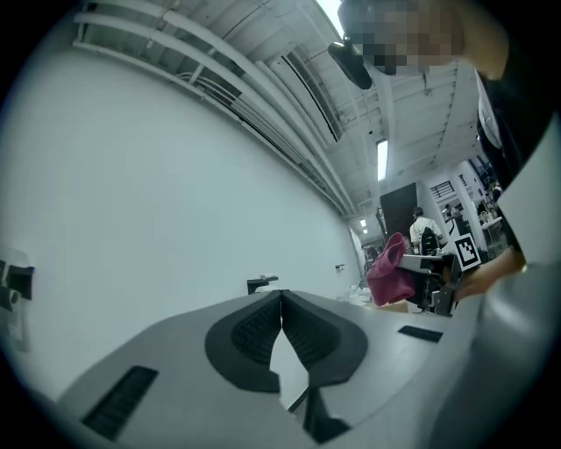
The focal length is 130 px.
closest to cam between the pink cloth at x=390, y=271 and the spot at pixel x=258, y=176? the pink cloth at x=390, y=271
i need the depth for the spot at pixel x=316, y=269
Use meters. 1.411 meters
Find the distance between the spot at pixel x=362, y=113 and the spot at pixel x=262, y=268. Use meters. 2.369 meters
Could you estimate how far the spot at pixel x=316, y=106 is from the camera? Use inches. 45.4 inches
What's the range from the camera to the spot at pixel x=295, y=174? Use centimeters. 199.2 centimeters
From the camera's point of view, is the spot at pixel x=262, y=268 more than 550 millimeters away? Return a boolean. true
